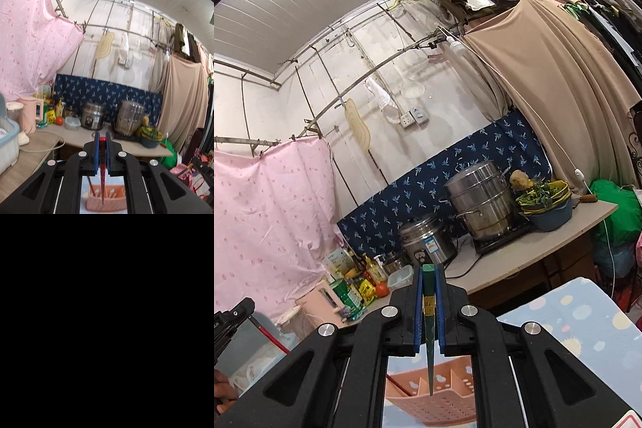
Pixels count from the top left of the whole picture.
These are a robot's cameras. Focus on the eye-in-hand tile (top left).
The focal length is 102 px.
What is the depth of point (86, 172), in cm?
6.4
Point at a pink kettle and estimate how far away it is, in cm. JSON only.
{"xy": [31, 114], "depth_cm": 56.2}
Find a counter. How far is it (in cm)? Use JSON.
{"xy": [75, 137], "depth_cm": 79.0}
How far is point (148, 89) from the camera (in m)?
1.345
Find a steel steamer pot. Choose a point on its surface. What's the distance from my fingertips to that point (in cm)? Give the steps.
Where the fingertips would meet: at (102, 133), depth ≈ 13.1 cm
Steel steamer pot: at (129, 117), depth ≈ 90.3 cm
Forward = object depth − fingertip depth = 90.3 − 13.1 = 77.2 cm
Right of the fingertips ≈ 24.7 cm
Down from the fingertips ≈ 5.9 cm
Distance = √(forward² + right² + down²) = √(77.2² + 24.7² + 5.9²) = 81.3 cm
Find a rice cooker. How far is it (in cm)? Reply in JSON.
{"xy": [93, 117], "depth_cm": 97.1}
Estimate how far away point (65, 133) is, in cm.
81.2
